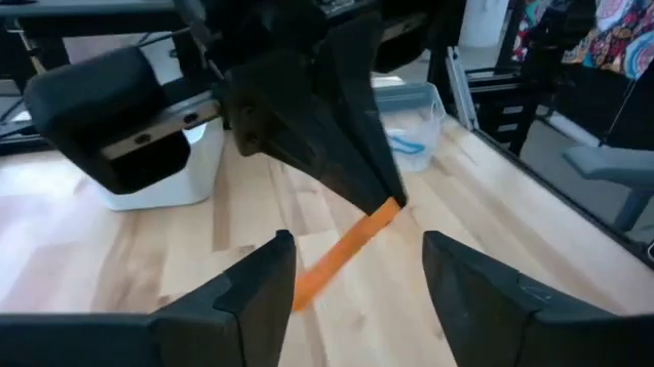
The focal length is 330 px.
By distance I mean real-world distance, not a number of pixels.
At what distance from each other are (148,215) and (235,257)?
0.132 metres

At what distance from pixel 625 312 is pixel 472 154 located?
0.265 meters

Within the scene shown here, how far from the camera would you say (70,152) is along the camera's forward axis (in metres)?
0.112

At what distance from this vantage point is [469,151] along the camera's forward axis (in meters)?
0.493

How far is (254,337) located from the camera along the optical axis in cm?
6.7

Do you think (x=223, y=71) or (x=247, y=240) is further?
(x=247, y=240)

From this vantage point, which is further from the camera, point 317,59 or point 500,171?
point 500,171

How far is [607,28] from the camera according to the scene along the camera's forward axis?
188.4 centimetres

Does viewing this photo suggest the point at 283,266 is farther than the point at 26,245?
No

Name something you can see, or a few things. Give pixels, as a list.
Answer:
- orange rubber band (352, 243)

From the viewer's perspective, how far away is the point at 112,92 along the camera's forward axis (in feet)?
0.361

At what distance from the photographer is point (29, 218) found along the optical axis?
0.379 m

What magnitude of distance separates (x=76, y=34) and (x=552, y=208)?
3.325 feet

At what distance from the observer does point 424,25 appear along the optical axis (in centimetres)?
18.2

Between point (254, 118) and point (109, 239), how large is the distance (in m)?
0.302

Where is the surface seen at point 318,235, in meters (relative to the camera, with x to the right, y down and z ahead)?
(-0.009, 0.055, 0.353)

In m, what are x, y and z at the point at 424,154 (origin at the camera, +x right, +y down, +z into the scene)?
(0.136, -0.041, 0.465)

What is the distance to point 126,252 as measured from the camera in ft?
1.103
